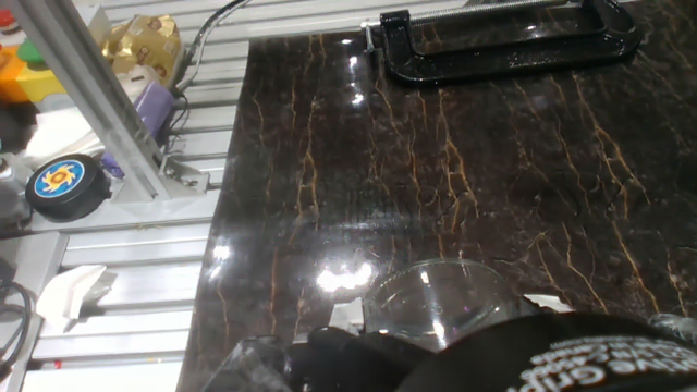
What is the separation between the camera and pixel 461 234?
43.3cm

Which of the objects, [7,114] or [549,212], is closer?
[549,212]

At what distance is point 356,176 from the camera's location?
1.612ft

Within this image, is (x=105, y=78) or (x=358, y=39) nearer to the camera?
(x=105, y=78)

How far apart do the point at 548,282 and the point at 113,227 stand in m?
0.408

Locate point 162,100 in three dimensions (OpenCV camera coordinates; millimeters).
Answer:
(-224, -114, 574)

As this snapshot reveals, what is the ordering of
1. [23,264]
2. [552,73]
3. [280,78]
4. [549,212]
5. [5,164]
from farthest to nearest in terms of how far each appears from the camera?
1. [280,78]
2. [552,73]
3. [5,164]
4. [23,264]
5. [549,212]

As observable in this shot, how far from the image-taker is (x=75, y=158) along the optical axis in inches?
20.51

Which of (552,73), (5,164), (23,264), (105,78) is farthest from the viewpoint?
(552,73)

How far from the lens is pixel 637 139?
0.480m

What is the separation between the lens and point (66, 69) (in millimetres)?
380

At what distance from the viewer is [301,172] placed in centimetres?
50.5

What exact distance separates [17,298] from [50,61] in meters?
0.213

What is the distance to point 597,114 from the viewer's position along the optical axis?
1.669 ft

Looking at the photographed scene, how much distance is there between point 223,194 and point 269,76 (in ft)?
0.638

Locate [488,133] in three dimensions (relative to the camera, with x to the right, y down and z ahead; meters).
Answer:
(0.137, -0.068, 0.509)

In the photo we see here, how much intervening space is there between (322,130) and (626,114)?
0.314 m

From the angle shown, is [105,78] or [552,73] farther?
[552,73]

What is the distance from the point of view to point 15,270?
46.1cm

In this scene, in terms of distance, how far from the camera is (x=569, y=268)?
1.313 ft

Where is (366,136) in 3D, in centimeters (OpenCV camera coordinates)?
(1.1, -6.7, 52.7)

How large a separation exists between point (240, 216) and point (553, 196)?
293 mm

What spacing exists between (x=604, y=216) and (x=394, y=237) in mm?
182
